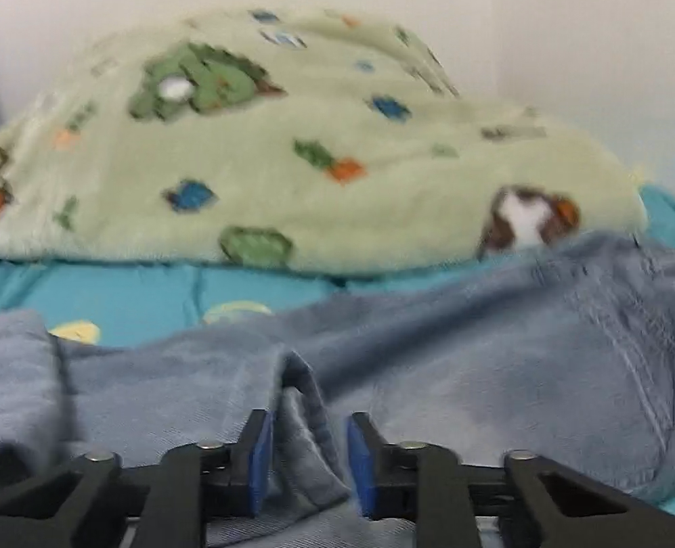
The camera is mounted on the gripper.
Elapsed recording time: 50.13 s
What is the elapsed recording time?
50.13 s

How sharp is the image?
Somewhat soft and blurry

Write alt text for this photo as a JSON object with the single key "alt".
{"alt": "A robot gripper in front of a blue denim garment on a turquoise sheet, with a pale green patterned fleece behind it"}

Range to the turquoise bed sheet at (241, 285)?
About 18.0 inches.

How far are the spot at (552, 439) and the turquoise bed sheet at (241, 285) from each other?
About 12.5 inches.

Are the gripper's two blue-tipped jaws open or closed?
The jaws are open, with a gap between them.

